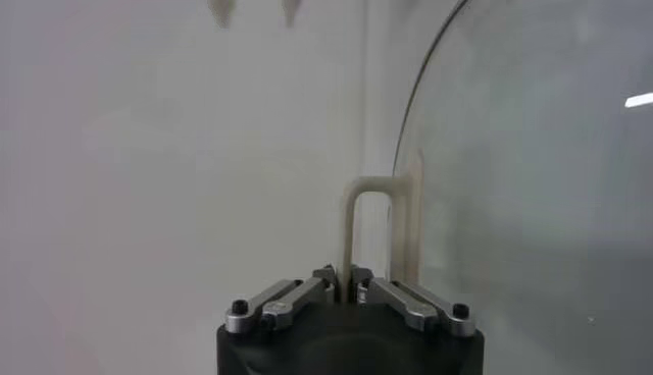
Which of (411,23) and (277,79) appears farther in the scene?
(277,79)

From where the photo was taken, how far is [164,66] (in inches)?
22.37

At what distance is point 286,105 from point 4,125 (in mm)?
467

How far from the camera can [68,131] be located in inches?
22.03

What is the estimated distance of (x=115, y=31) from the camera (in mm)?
563

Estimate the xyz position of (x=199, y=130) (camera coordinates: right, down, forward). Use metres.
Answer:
(-0.220, -0.099, 0.572)

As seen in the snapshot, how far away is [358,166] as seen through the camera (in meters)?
0.588

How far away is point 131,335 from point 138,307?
5.0 cm

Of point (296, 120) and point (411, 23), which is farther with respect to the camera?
point (296, 120)

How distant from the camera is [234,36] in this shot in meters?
0.574

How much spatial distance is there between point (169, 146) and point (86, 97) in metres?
0.162

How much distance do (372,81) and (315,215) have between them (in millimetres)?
245

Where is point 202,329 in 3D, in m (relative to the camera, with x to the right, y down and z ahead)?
(-0.215, 0.241, 0.570)

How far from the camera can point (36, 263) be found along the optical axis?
0.557m

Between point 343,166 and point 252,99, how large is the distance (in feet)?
0.638

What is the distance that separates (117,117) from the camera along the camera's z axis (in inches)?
22.21

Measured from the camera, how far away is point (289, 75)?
0.581 m

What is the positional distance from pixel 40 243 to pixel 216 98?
0.383 meters

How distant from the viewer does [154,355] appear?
1.859ft

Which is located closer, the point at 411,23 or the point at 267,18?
the point at 411,23

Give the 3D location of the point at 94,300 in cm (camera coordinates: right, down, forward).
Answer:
(-39.6, 18.8, 56.2)
